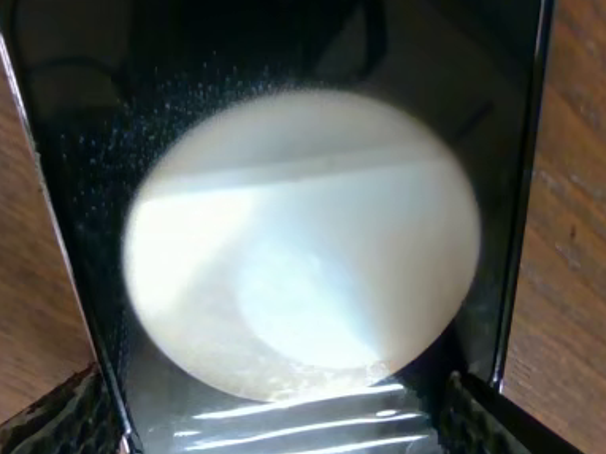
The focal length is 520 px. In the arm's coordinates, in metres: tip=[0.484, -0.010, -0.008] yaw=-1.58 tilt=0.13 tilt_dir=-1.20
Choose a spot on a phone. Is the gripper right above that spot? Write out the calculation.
Phone: pixel (159, 29)
Where the gripper would land: (285, 397)
Offset right in the image ≈ -0.017 m
Offset up in the image ≈ 0.064 m
Image right, in the arm's axes = (cos(yaw), sin(yaw)) = (cos(-1.58), sin(-1.58)) = (-0.009, -1.000)
Image up, in the arm's axes = (-sin(yaw), cos(yaw)) = (1.000, -0.009)
Move = offset right * image right + offset up * image up = -0.017 * (-0.009, -1.000) + 0.064 * (1.000, -0.009) = (0.064, 0.016) m
Target = tip + move = (0.484, -0.010) + (0.064, 0.016) = (0.548, 0.006) m
Distance to move = sqrt(0.064^2 + 0.016^2) = 0.066 m
Lined up (within 0.02 m)? 0.066 >= 0.02, so no
